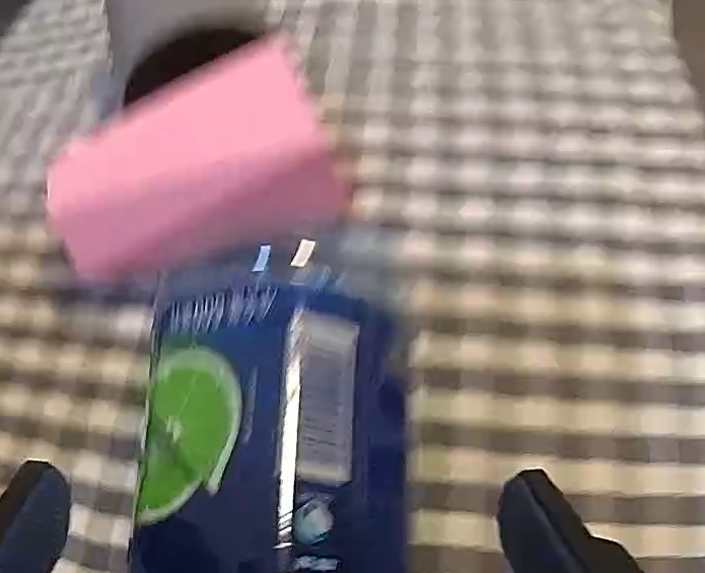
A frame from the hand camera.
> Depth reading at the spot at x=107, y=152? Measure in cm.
19.4 centimetres.
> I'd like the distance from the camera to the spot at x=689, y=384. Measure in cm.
18.2 centimetres.
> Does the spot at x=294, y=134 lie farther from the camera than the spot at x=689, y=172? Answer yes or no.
No.
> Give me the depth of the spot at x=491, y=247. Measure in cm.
21.8 centimetres.
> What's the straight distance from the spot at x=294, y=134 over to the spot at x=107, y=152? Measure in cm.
6.5 centimetres.
